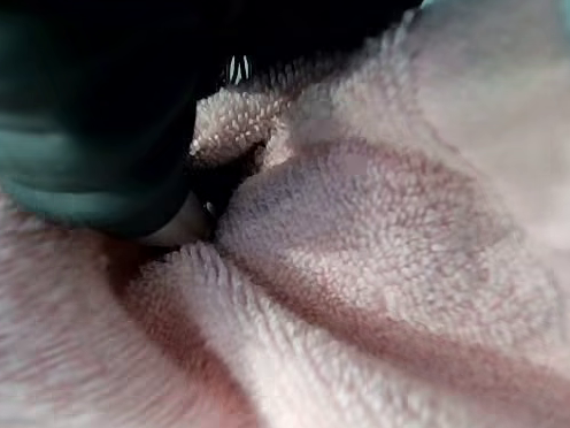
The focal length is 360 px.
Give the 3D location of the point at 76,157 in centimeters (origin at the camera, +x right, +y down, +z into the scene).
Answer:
(-4.2, -1.2, 7.0)

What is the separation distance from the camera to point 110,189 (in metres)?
0.080

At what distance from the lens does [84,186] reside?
0.254 feet

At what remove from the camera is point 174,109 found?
0.082m

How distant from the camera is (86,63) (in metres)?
0.062

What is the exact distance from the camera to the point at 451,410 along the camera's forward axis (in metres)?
0.082

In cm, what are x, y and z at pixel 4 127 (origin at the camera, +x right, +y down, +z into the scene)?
(-5.2, -1.6, 6.3)

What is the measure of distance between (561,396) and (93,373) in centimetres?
11.0

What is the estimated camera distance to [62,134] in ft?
0.218

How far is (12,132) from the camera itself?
65 millimetres

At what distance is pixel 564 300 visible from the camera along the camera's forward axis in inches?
3.83

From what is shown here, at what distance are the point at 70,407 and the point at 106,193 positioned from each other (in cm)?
5.2

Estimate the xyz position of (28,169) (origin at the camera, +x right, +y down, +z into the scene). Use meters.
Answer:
(-0.053, -0.009, 0.071)

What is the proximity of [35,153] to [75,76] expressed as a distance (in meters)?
0.019

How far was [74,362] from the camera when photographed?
79mm
